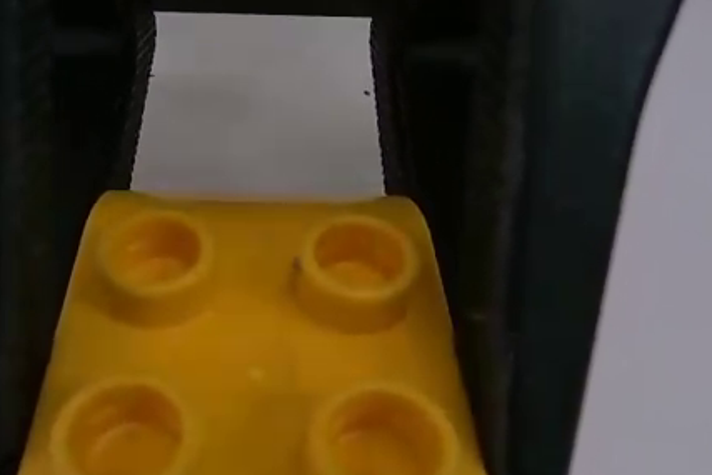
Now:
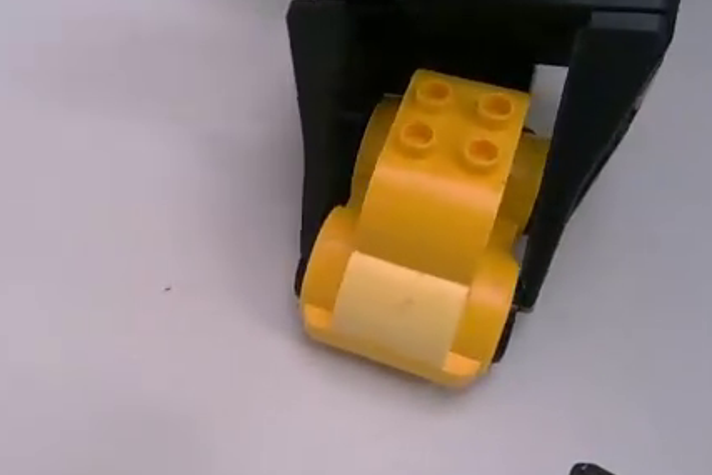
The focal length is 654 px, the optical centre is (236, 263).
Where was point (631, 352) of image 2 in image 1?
out of view
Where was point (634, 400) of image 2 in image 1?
out of view
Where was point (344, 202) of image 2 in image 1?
moved
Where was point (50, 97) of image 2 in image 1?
out of view
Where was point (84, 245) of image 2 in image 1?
out of view
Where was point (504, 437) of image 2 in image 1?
out of view
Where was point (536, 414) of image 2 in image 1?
out of view
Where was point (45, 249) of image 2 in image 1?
out of view
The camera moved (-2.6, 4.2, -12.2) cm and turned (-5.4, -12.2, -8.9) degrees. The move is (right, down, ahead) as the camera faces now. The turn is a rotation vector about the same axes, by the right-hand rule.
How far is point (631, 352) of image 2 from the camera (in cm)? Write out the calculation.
Match in image 1: out of view, so can't triangulate
Depth by eye ≈ 19.4 cm
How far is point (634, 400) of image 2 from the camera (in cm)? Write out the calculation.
Match in image 1: out of view, so can't triangulate
Depth by eye ≈ 18.6 cm
